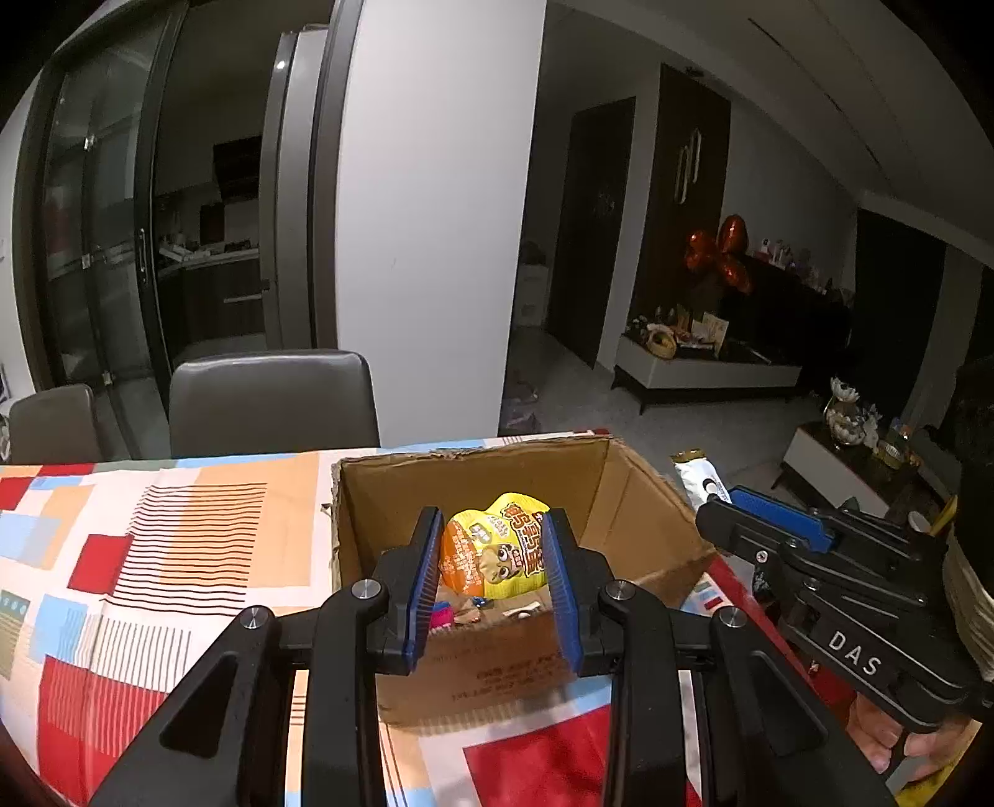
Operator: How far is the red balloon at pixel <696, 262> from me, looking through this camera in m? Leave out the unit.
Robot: 2.09
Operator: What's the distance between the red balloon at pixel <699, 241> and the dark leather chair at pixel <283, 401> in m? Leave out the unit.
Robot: 2.50
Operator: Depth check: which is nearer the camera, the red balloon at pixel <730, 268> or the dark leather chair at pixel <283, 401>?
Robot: dark leather chair
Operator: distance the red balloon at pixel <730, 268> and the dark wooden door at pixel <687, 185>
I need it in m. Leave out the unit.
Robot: 0.60
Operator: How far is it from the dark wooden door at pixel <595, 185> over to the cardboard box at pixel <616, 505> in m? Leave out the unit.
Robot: 2.96
